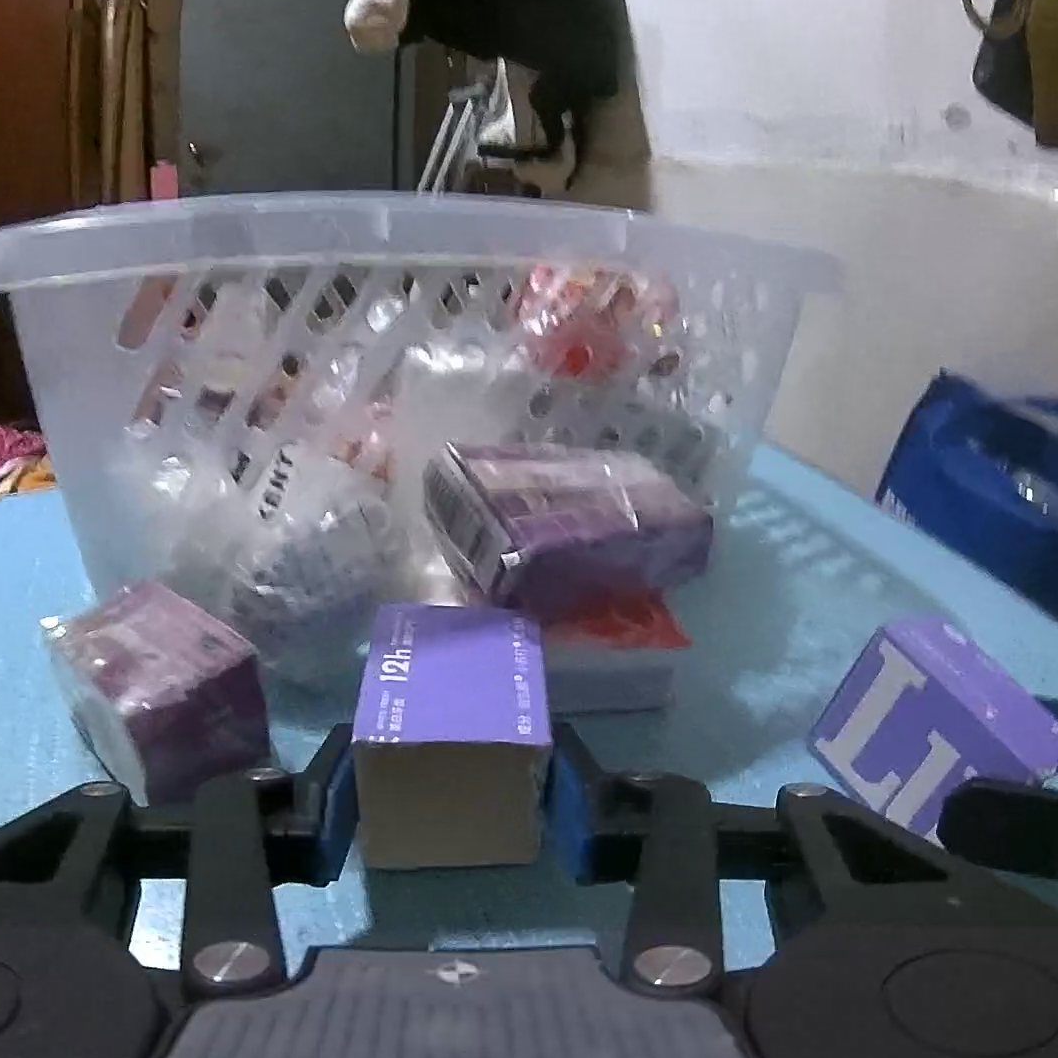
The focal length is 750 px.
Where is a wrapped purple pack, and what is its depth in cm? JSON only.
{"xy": [580, 512], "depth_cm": 17.9}
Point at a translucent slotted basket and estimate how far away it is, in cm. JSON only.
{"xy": [410, 262], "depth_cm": 17.6}
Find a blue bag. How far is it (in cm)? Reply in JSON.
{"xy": [1010, 502], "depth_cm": 49.1}
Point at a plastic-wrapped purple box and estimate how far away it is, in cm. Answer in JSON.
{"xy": [160, 692], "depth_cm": 14.8}
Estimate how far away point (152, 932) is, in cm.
13.3
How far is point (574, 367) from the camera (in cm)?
21.4
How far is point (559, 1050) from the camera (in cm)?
5.4
